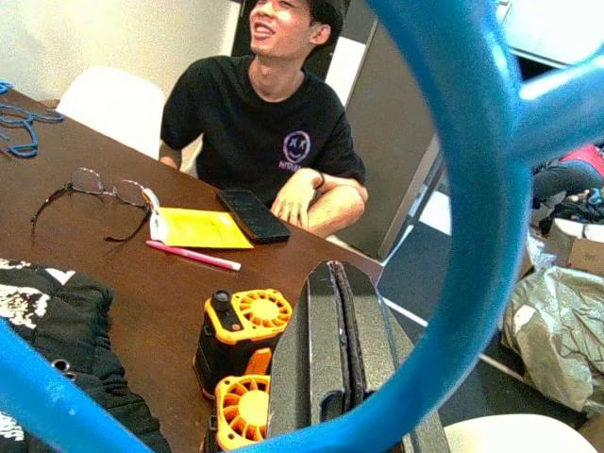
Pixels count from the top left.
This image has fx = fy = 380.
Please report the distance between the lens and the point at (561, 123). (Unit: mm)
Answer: Roughly 46 mm from the viewpoint.
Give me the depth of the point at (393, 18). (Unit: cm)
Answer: I'd say 4.2 cm.
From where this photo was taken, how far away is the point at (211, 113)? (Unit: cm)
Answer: The point at (211, 113) sits about 92.4 cm away.
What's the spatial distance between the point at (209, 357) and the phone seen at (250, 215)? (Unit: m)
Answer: Approximately 0.368 m.
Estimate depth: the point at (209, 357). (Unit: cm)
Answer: Its depth is about 33.8 cm.
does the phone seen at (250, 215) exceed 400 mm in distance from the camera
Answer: yes
